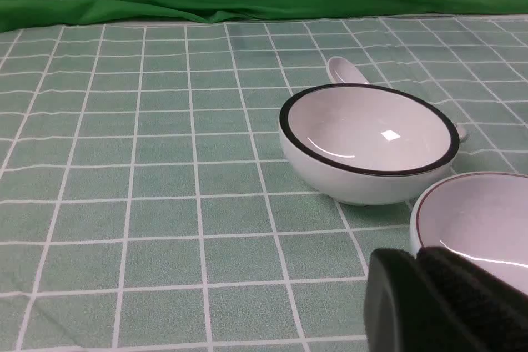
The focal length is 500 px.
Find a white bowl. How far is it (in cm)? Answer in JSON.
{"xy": [370, 141], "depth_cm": 36.0}
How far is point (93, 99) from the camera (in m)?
0.462
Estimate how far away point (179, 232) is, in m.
0.323
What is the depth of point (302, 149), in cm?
30.5
